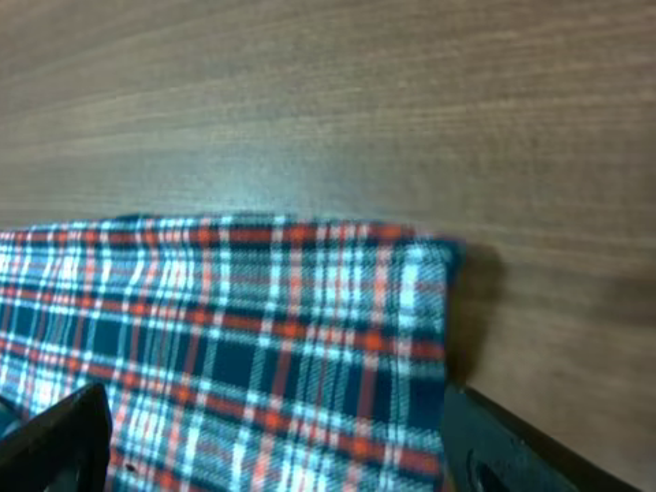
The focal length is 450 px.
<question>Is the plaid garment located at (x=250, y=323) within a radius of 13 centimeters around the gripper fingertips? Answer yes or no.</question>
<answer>Yes</answer>
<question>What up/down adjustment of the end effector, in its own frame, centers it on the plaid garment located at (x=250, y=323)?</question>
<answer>Down by 3.7 centimeters</answer>
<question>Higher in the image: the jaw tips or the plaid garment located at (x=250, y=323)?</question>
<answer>The plaid garment located at (x=250, y=323)</answer>
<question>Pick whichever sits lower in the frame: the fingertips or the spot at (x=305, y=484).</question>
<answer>The spot at (x=305, y=484)</answer>
